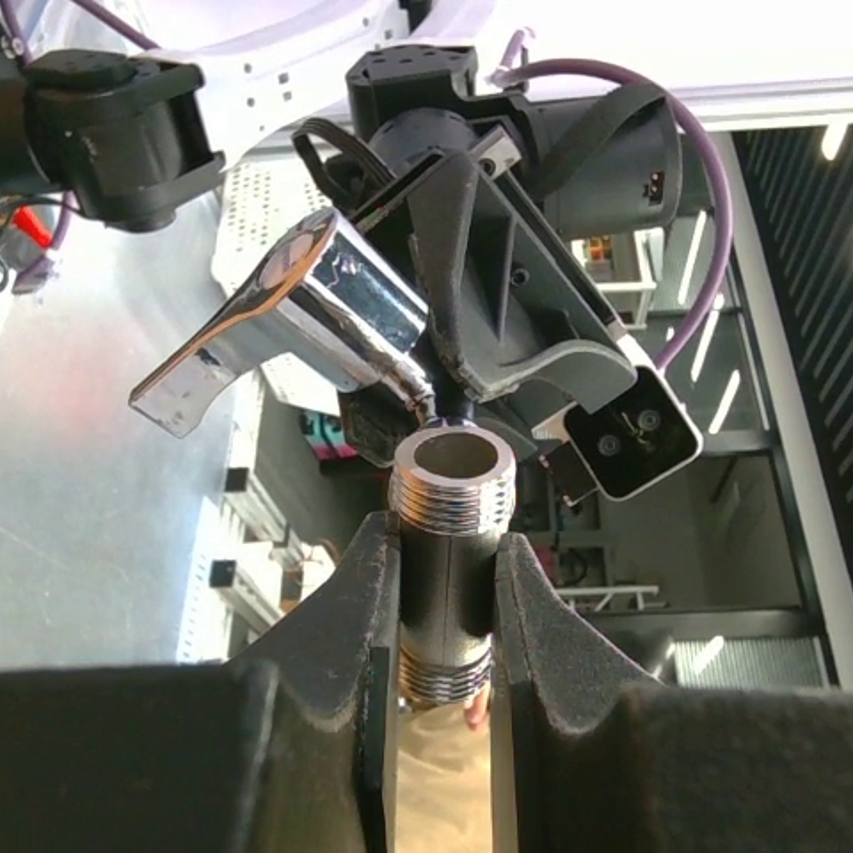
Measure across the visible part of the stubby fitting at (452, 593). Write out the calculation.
Actual size ≈ 5.0 cm
Opposite edges: (452, 425), (452, 702)
Size in the image = 702 − 425 = 277 px
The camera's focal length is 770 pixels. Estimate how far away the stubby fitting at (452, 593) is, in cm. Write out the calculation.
Distance = focal length × actual size / size in the image = 770 × 5.0 / 277 = 13.9 cm
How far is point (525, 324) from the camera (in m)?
0.226
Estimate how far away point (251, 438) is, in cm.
93.7
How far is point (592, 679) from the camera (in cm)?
7.6
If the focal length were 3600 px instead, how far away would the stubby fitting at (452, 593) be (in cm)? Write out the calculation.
Distance = focal length × actual size / size in the image = 3600 × 5.0 / 277 = 65.0 cm
